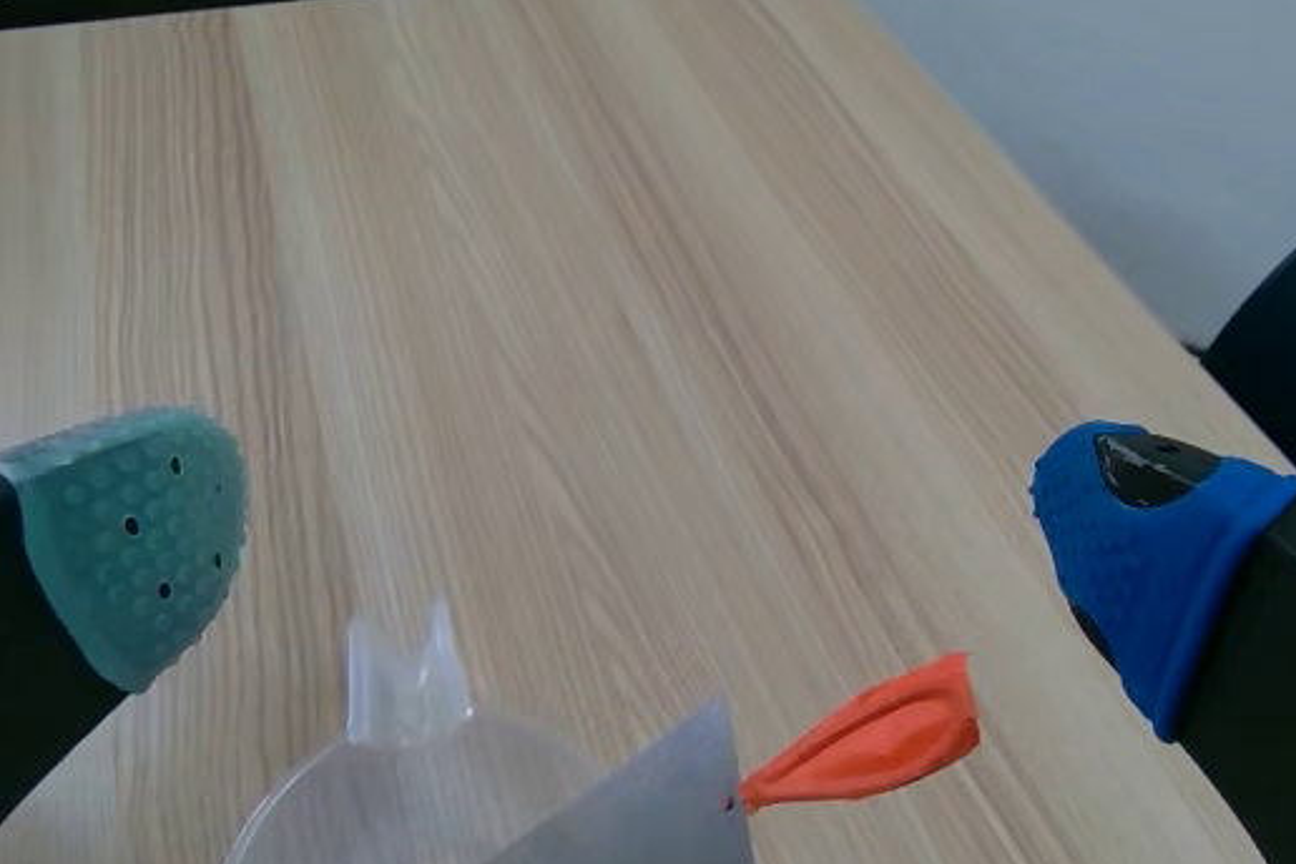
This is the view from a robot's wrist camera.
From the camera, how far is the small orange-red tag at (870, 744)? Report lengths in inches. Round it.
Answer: 7 inches
